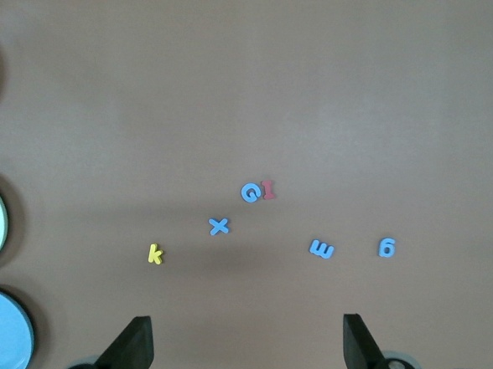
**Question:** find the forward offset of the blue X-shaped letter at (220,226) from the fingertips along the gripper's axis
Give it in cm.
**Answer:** 39.3 cm more.

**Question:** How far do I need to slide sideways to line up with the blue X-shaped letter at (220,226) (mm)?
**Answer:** 70 mm left to line up with the blue X-shaped letter at (220,226).

